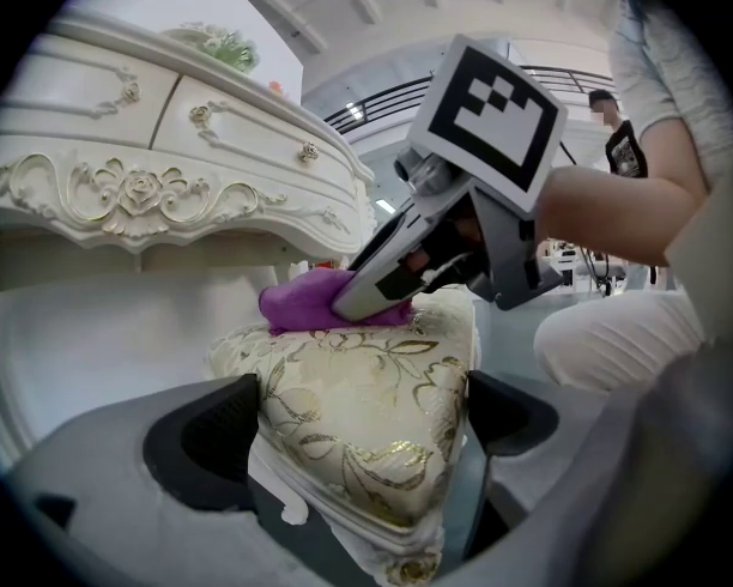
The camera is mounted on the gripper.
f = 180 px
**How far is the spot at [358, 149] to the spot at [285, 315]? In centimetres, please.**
318.0 centimetres.

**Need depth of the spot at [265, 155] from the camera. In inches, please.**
7.3 inches.

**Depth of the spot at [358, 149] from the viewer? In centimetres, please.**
236.7 centimetres.

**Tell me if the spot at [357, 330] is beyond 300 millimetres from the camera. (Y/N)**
N.

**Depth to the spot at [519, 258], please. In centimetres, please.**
9.7 centimetres.

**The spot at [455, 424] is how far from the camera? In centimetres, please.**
6.7 centimetres.

